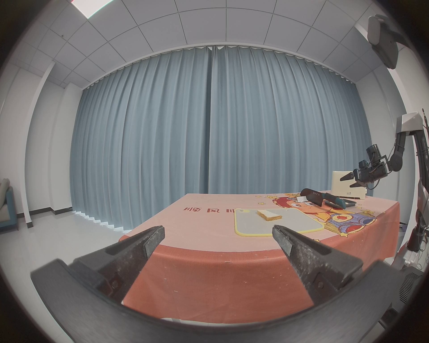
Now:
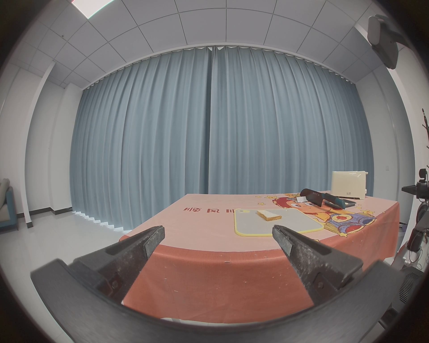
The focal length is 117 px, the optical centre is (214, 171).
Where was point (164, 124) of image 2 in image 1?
[164, 124]
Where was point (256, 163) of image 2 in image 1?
[256, 163]
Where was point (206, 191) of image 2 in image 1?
[206, 191]
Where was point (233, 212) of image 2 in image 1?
[233, 212]
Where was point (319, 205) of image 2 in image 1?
[319, 205]
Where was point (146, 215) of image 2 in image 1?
[146, 215]
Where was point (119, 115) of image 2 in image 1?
[119, 115]
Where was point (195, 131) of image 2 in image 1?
[195, 131]
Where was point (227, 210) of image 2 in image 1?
[227, 210]
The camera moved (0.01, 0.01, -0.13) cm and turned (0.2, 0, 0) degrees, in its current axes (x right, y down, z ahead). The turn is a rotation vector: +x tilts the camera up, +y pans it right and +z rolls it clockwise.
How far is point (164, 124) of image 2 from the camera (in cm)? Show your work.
In image 1: (164, 124)
Lens distortion: too large to triangulate
Depth ≈ 131.4 cm
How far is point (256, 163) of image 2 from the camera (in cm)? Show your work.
In image 1: (256, 163)
Lens distortion: small
Without the rotation = (256, 163) rotated by (-0.2, 0, 0) degrees = (256, 163)
Parallax in x = 256 − 256 = 0 px, too small to triangulate
Depth ≈ 124.6 cm
